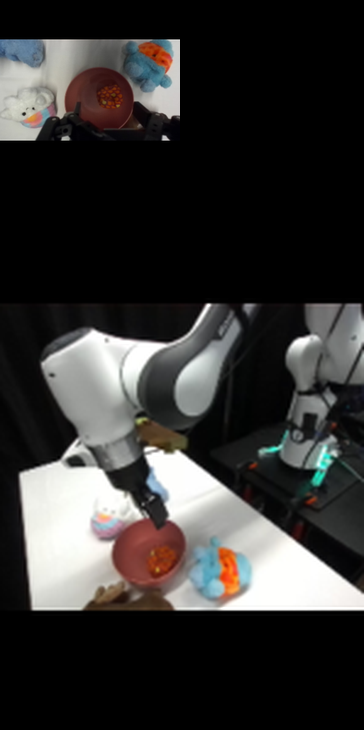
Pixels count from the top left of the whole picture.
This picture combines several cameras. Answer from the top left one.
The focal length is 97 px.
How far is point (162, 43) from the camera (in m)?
0.240
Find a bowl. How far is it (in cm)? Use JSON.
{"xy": [80, 90], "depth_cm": 28.9}
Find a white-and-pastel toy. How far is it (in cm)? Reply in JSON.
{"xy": [28, 106], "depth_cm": 25.0}
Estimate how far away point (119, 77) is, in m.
0.248
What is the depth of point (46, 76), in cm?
29.1
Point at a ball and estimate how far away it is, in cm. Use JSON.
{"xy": [110, 96], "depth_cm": 29.2}
